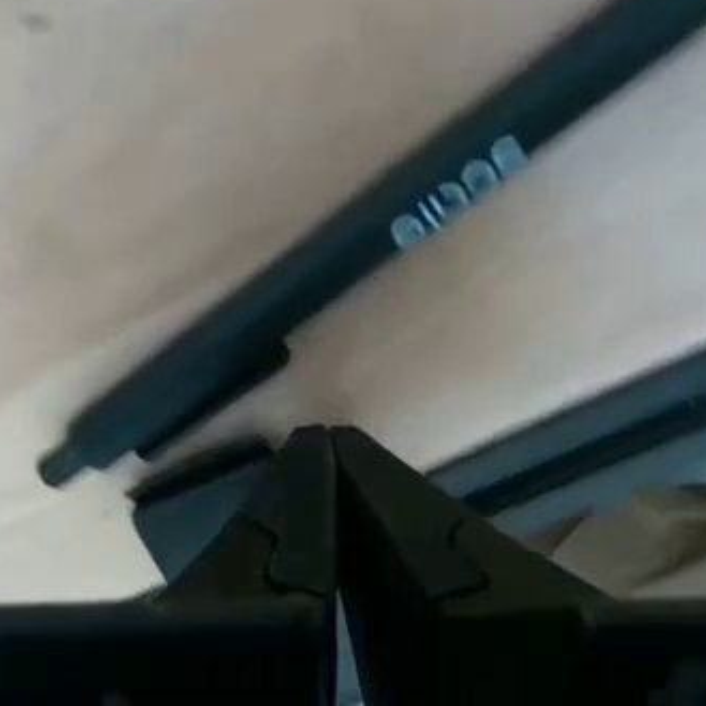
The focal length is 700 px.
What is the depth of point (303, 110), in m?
0.09
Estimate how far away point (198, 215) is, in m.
0.10
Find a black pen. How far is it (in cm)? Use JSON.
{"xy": [226, 353], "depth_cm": 10.6}
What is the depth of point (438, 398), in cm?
10.8
